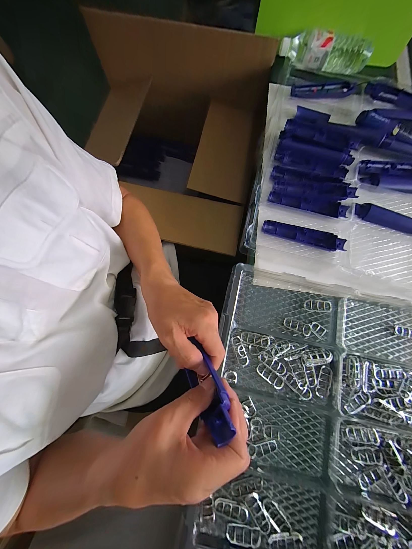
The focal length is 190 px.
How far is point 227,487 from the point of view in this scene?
0.305 meters

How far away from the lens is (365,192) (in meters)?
0.433

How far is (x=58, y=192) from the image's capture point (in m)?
0.204

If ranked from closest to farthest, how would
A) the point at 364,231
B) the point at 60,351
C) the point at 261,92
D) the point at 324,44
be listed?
1. the point at 60,351
2. the point at 364,231
3. the point at 324,44
4. the point at 261,92

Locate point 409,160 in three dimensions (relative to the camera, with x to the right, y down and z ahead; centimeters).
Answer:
(47.7, -26.7, 44.9)

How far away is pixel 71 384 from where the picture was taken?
237mm

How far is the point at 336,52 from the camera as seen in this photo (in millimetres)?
505

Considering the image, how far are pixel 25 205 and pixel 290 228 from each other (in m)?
0.419

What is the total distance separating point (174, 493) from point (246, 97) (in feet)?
3.001

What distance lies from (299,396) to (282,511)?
0.168m

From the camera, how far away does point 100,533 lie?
1.812 ft

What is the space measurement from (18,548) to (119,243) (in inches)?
33.45

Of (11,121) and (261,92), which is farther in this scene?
(261,92)

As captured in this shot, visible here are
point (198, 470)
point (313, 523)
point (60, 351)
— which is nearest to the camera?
point (198, 470)

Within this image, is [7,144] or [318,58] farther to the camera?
[318,58]

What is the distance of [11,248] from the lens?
0.190 metres

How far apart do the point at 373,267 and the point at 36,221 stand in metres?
0.559

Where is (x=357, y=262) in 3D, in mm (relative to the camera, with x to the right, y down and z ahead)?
(311, -26, 394)

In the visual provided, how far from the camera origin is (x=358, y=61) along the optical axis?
50.3cm

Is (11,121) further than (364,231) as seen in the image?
No

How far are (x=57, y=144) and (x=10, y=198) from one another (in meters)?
0.089

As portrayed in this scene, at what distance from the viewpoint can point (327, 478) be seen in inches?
12.26

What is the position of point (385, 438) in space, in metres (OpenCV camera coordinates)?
(0.302, 0.277, 0.322)
